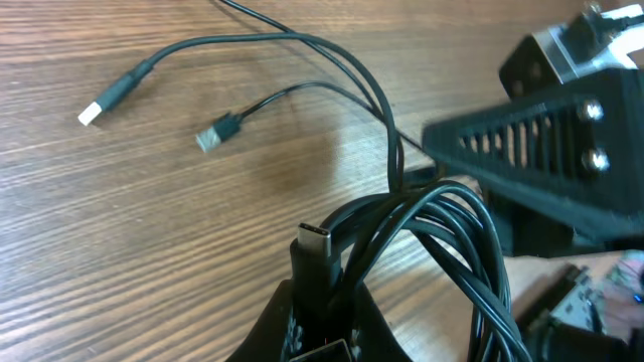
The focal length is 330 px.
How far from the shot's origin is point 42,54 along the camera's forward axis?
0.588ft

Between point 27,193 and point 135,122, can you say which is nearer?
point 27,193

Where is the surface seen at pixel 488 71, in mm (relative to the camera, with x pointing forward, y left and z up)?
(387, -198, 131)

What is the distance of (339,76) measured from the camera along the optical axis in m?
0.28

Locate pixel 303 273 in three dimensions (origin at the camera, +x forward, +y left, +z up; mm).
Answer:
(85, 5, -24)

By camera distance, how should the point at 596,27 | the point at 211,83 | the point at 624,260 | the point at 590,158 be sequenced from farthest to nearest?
the point at 624,260 > the point at 211,83 > the point at 596,27 > the point at 590,158

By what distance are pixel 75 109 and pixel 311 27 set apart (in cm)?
17.8

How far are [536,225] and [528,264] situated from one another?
0.28 metres

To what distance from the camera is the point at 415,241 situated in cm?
30.8

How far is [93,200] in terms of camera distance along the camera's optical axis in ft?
0.61

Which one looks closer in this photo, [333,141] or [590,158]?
[590,158]

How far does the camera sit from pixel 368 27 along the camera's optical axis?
29.8cm

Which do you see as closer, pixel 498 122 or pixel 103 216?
pixel 498 122

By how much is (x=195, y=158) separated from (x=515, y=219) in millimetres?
202

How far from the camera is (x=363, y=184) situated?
0.927 ft

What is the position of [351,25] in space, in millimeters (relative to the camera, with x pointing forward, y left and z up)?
(288, -26, 139)

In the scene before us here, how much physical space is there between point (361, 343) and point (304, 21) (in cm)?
26.0

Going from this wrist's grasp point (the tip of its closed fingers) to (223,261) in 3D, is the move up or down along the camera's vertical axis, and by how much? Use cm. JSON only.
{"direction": "down", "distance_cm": 2.0}

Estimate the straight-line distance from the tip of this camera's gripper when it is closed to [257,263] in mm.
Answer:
145

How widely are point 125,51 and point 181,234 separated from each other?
11.9 cm

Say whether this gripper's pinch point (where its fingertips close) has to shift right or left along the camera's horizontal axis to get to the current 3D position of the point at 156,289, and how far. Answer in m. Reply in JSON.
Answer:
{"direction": "left", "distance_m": 0.101}

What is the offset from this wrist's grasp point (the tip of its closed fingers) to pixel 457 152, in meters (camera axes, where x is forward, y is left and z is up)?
(0.039, -0.057, 0.046)

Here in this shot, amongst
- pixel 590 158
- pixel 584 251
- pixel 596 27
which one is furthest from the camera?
pixel 596 27

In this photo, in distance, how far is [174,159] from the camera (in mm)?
209

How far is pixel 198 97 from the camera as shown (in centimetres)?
21.9

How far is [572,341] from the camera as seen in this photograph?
33.1cm

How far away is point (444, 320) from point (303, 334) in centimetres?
28.3
